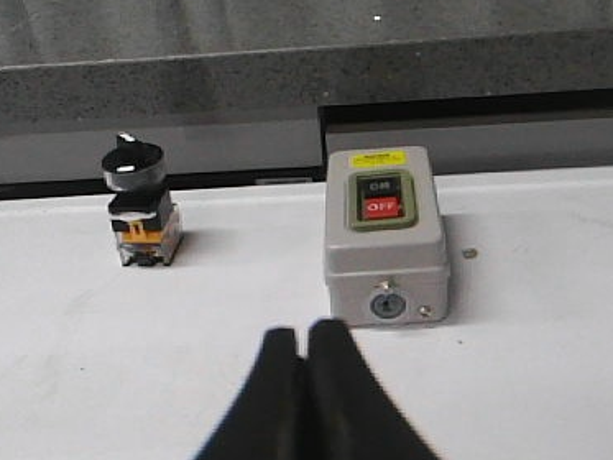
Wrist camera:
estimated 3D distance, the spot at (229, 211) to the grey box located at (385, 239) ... 0.165 meters
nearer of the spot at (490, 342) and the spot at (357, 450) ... the spot at (357, 450)
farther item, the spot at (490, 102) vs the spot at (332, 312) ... the spot at (490, 102)
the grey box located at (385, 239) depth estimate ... 0.376 meters
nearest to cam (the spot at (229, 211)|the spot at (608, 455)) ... the spot at (608, 455)
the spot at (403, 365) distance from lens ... 0.373 meters
